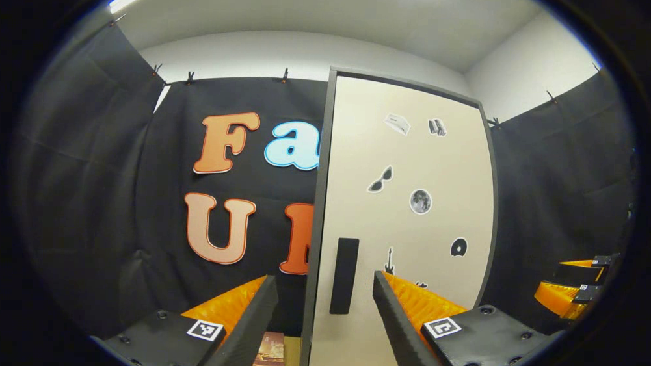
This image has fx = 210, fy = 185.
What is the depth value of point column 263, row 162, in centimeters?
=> Its depth is about 76.8 centimeters.
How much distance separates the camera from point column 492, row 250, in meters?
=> It's 0.304 meters away.
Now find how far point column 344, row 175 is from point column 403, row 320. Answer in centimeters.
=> They're about 25.4 centimeters apart.
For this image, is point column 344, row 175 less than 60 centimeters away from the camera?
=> yep
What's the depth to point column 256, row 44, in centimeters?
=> Roughly 132.7 centimeters from the viewpoint.
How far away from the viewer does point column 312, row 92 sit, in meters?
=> Around 0.902 meters.
